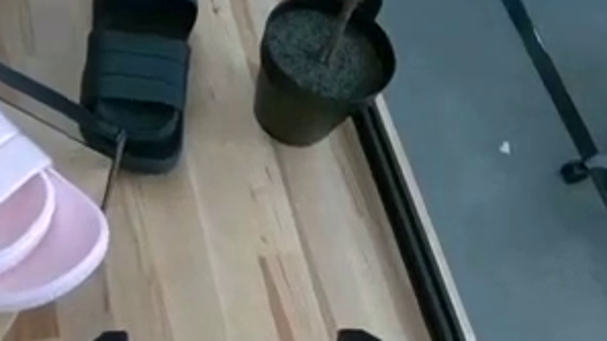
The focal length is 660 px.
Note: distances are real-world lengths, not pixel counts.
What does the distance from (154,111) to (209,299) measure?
17.0 cm

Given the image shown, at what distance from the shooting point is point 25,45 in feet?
2.023

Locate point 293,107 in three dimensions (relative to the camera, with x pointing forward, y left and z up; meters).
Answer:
(0.609, 0.012, 0.055)

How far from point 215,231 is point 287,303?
3.49 inches

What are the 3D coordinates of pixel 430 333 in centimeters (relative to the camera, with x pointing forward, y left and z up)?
(61.0, -11.0, -14.7)

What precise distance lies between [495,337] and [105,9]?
4.765 feet

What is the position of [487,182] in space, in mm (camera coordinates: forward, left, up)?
(2029, -509, -42)

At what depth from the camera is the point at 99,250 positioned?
0.353 m

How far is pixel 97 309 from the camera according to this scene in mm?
509

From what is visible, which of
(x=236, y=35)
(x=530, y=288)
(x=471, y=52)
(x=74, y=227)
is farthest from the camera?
(x=471, y=52)

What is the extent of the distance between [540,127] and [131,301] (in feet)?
6.313

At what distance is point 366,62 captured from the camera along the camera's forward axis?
63.5cm

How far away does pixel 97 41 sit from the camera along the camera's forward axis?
0.585 meters

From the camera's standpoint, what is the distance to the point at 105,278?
52.5cm

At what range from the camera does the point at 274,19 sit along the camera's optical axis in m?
0.622

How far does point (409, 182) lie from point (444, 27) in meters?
1.757

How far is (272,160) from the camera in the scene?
0.650m

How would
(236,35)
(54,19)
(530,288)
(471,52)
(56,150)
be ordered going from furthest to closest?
(471,52)
(530,288)
(236,35)
(54,19)
(56,150)

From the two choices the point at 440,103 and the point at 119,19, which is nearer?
the point at 119,19

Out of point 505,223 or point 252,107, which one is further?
point 505,223

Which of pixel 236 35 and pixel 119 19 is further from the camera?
pixel 236 35

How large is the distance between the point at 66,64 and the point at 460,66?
5.890 ft

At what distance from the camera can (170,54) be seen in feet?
1.950
